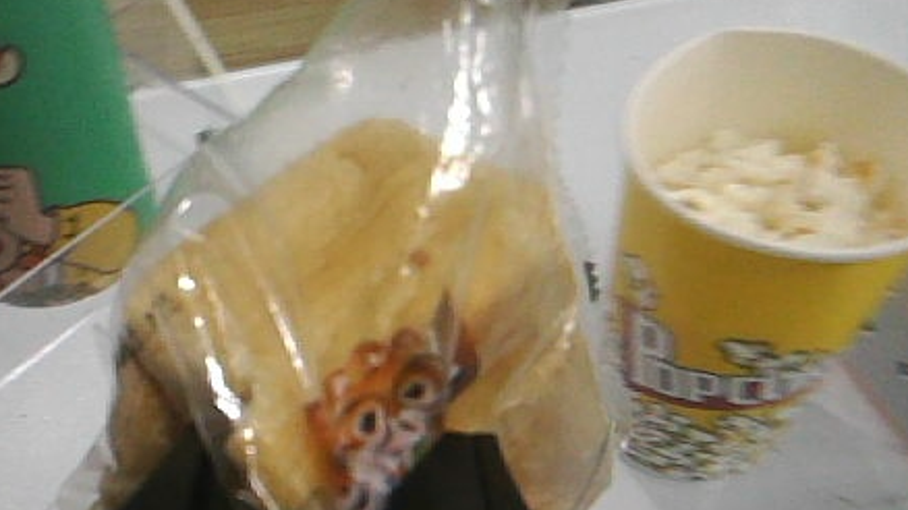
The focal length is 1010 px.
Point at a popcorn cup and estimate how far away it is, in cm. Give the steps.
Pixel: (730, 318)
Endpoints: (620, 368), (878, 57)
Apparent size = √((878 − 620)² + (368 − 57)²) = 404 px
Real size ≈ 15.4 cm
Depth = focal length × real size ÷ apparent size = 1010 × 15.4 ÷ 404 = 38.5 cm
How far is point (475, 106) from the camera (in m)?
0.129
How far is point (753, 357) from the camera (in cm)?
37.9
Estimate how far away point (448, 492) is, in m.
0.099
